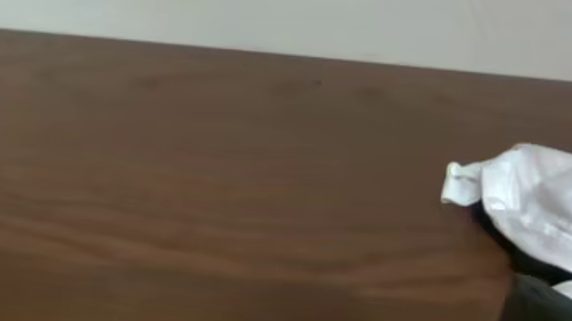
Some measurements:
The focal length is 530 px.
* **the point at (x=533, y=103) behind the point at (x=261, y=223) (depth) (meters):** 0.200
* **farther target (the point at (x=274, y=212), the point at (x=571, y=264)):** point at (x=274, y=212)
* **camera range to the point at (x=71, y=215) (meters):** 0.351
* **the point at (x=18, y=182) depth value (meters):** 0.371
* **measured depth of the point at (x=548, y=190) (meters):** 0.345
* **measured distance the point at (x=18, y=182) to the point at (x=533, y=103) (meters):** 0.494
